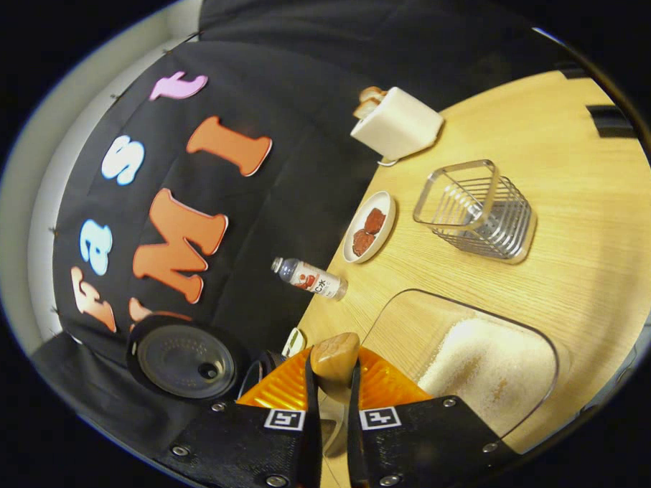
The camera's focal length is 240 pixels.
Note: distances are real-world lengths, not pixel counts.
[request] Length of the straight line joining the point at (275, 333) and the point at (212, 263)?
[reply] 377 millimeters.
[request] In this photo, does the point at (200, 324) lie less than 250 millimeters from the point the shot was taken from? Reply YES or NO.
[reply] NO.
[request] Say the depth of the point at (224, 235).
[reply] 717 millimeters.
